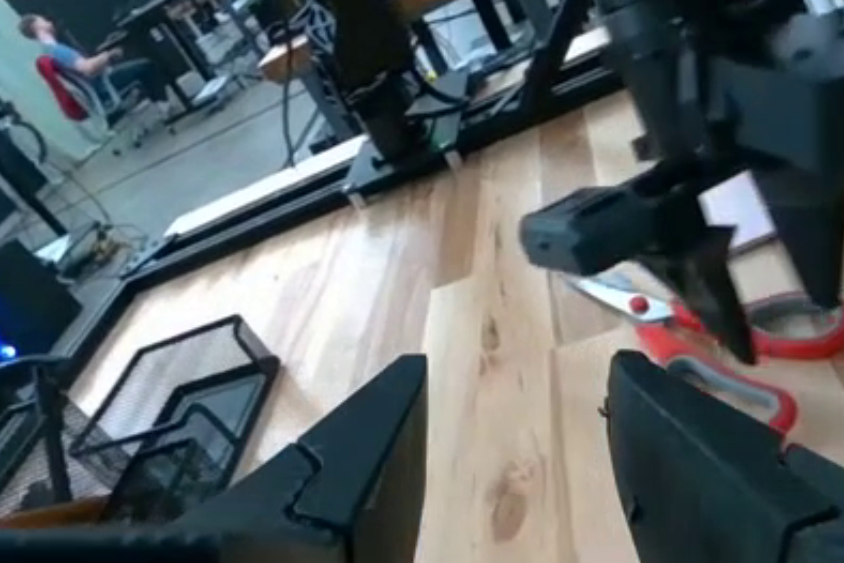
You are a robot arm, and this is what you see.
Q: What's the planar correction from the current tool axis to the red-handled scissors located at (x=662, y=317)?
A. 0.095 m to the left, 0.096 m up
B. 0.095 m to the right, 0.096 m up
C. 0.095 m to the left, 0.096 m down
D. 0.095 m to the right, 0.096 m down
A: D
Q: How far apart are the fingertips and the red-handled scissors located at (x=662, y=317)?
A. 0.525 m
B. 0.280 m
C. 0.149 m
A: B
